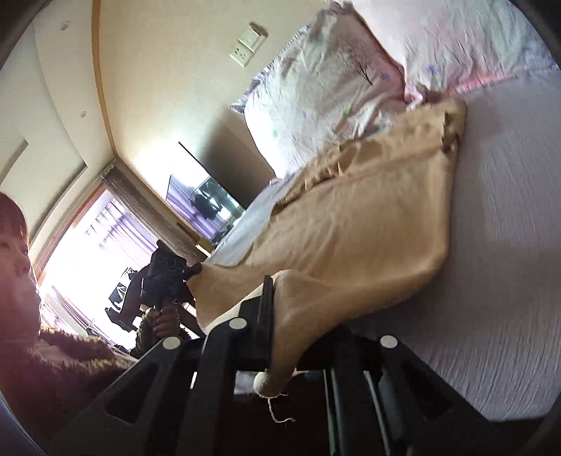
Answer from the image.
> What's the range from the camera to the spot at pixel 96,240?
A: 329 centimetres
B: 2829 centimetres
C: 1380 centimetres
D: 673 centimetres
A
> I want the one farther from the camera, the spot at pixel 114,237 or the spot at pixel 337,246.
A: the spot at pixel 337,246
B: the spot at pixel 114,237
B
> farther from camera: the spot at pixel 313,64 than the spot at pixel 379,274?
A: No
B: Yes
B
